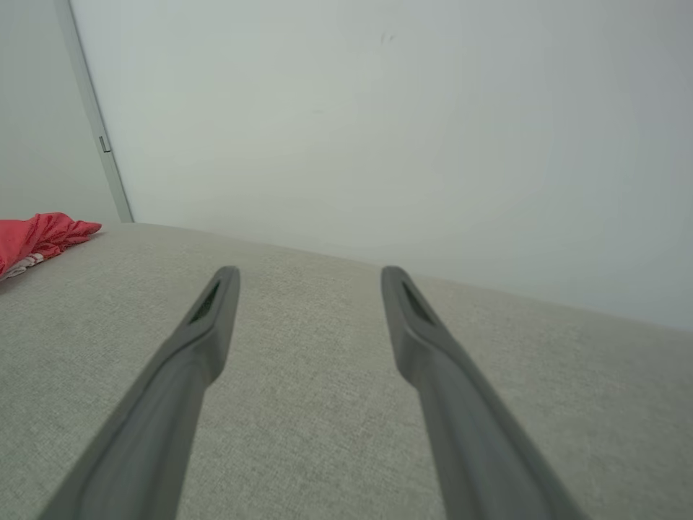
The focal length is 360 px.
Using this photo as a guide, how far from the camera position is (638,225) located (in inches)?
17.39

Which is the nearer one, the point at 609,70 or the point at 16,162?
the point at 609,70

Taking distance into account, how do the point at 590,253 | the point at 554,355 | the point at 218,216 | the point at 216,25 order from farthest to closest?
1. the point at 218,216
2. the point at 216,25
3. the point at 590,253
4. the point at 554,355

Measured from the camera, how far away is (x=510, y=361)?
10.70 inches

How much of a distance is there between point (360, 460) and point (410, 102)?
0.44m

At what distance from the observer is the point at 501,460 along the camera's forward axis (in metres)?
0.06

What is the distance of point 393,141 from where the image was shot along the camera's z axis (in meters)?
0.52

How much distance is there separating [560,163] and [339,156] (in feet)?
0.96

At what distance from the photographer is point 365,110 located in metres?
0.51

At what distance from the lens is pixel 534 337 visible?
30.2 centimetres

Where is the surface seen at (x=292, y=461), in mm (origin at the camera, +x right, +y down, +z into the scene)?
(-30, 112, 193)

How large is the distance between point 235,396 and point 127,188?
798 millimetres

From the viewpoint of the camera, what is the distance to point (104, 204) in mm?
784

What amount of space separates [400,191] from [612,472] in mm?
410

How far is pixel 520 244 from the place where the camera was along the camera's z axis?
1.648ft

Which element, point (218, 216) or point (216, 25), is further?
point (218, 216)

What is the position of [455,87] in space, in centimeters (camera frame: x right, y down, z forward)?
(13.6, -21.9, 45.8)

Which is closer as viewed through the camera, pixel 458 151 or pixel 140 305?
pixel 140 305

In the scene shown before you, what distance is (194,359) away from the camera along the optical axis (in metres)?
0.07

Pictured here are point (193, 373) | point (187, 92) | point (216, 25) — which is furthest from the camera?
point (187, 92)

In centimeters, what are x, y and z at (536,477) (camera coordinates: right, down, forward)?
(2.9, 3.3, 5.7)

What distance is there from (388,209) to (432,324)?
484 mm

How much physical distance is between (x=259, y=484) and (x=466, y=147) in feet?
1.47
